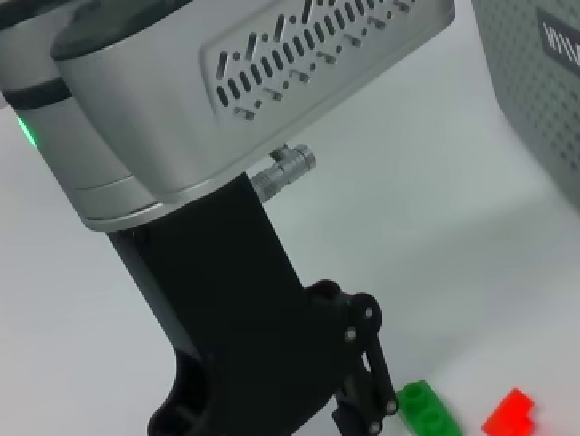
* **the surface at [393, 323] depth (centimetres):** 44
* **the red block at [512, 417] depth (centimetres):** 36
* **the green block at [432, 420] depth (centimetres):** 38
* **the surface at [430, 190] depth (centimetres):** 51
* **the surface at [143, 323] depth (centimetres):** 50
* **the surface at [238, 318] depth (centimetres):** 30
